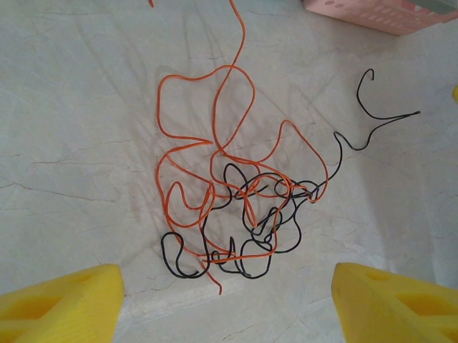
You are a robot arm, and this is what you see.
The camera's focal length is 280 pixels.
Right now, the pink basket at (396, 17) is 36.2 centimetres from the gripper tips.
